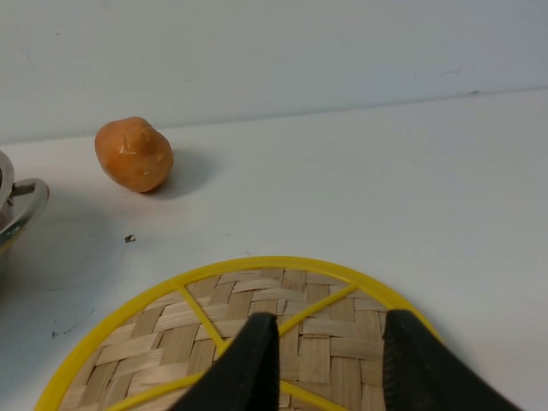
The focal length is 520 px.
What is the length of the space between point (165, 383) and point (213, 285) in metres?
0.081

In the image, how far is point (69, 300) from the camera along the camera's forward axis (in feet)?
1.241

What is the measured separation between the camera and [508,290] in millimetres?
323

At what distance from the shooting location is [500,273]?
0.336 metres

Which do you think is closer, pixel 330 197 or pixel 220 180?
pixel 330 197

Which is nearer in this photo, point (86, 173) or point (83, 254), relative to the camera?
point (83, 254)

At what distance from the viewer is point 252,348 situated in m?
0.096

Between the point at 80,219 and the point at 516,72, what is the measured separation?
1.475ft

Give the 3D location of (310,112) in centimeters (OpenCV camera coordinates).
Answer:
(4.0, -10.3, 57.0)

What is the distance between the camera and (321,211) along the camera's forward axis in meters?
0.420

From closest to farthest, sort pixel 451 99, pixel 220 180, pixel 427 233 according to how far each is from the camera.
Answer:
pixel 427 233 → pixel 220 180 → pixel 451 99

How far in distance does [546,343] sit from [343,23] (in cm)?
35.3

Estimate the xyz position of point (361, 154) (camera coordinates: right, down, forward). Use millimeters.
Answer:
(82, -48, 483)

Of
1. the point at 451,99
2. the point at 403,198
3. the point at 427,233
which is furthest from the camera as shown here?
the point at 451,99

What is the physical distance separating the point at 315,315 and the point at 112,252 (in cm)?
19.5

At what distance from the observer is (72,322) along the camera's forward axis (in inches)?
14.15

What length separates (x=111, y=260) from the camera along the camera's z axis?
0.409 m

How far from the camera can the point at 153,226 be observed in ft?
1.434

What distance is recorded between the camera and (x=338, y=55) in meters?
0.531

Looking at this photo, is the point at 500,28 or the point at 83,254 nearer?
the point at 83,254

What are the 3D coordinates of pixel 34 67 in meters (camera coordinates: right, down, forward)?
(-0.245, -0.142, 0.558)

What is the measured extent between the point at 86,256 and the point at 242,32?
0.263 meters

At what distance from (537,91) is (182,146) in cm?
37.6
